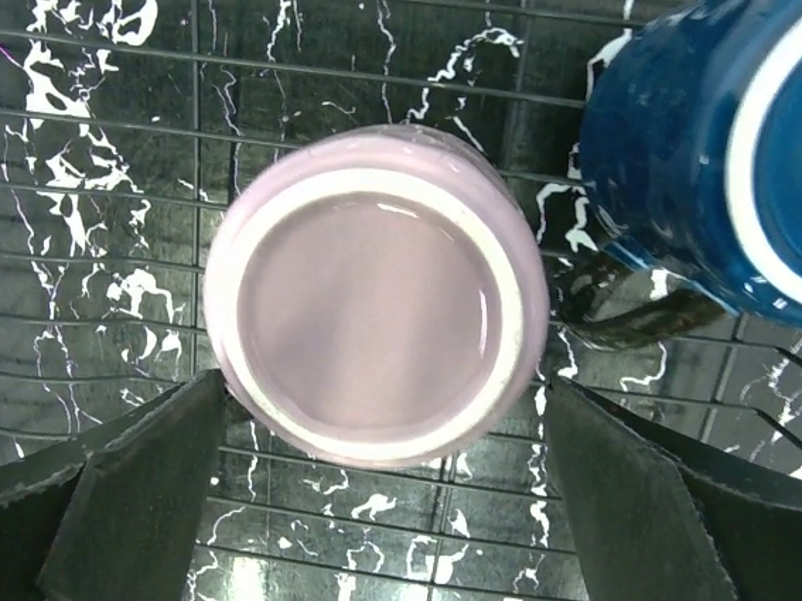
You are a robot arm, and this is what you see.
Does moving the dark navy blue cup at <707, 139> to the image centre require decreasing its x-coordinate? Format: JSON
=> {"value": "yes"}
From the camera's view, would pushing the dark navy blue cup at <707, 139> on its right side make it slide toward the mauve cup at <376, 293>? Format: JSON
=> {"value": "yes"}
